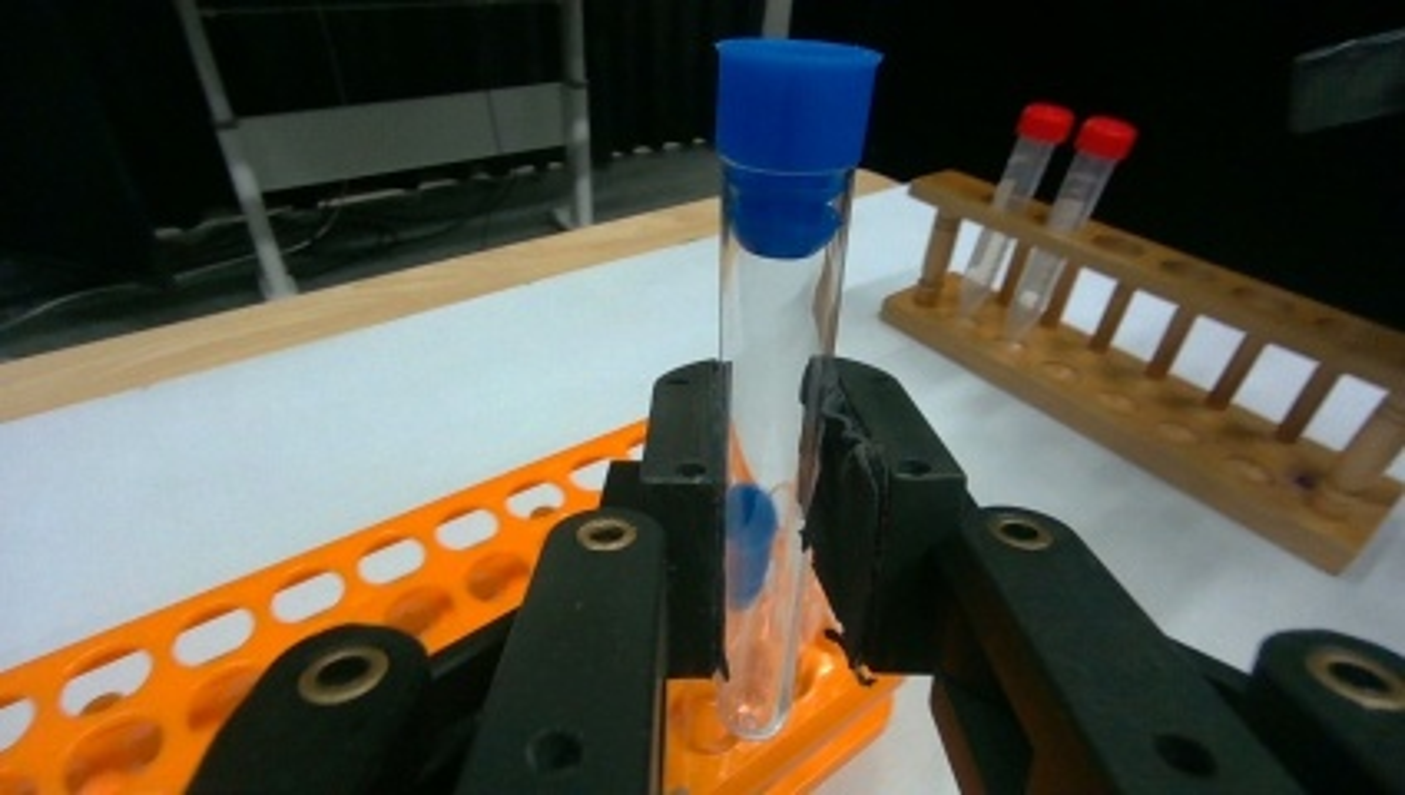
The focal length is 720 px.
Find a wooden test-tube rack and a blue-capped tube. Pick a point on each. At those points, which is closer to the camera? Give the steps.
Wooden test-tube rack: pixel (1310, 495), depth ≈ 29.3 cm
Blue-capped tube: pixel (796, 84), depth ≈ 5.7 cm
Compare the depths: 5.7 < 29.3
Closer to the camera: blue-capped tube
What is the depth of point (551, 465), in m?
0.238
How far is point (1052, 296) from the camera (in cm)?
39.4
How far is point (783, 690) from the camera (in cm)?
9.9
